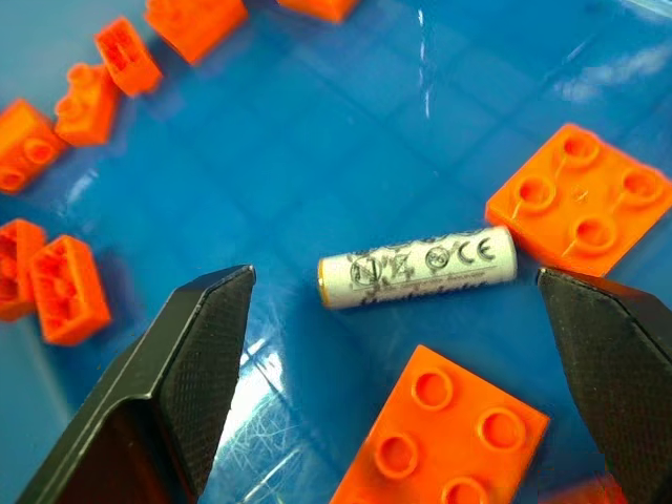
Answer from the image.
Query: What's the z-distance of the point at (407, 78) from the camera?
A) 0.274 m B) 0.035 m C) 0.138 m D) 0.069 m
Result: C) 0.138 m
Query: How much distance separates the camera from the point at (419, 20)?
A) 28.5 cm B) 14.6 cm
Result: B) 14.6 cm
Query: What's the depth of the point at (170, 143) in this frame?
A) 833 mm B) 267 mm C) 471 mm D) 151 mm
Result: D) 151 mm
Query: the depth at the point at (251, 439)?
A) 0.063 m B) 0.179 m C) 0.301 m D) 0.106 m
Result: D) 0.106 m
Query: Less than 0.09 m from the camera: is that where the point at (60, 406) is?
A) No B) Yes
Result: A) No
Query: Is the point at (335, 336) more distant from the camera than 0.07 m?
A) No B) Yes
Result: B) Yes
